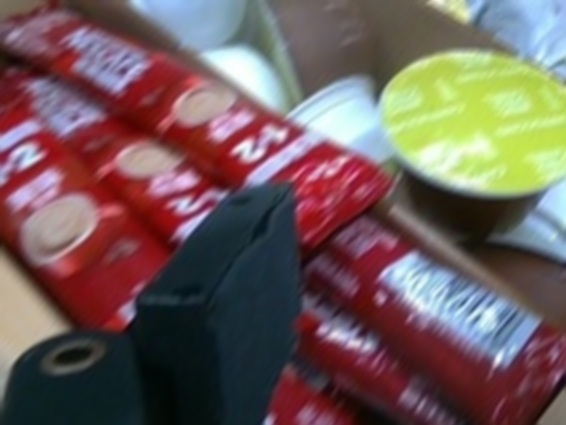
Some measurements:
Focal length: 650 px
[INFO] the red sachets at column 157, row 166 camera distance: 6.5 in.
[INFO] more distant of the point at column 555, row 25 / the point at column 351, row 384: The point at column 555, row 25.
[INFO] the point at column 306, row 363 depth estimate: 5.7 in.
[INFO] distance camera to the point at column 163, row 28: 8.6 in.
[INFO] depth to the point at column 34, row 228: 5.9 in.
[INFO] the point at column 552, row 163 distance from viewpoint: 5.7 in.
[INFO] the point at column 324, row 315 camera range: 5.8 in.
